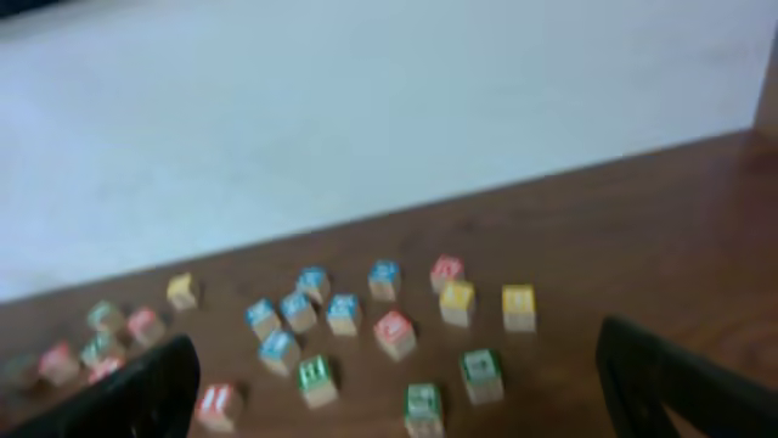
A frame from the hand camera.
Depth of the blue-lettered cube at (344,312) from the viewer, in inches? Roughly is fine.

17 inches

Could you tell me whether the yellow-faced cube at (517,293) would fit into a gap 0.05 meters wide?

yes

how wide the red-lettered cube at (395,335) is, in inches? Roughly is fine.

2 inches

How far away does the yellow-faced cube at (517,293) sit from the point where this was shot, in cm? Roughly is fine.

41 centimeters

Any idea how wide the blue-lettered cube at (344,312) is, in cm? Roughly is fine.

4 centimeters

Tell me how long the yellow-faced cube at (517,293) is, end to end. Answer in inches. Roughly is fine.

2 inches

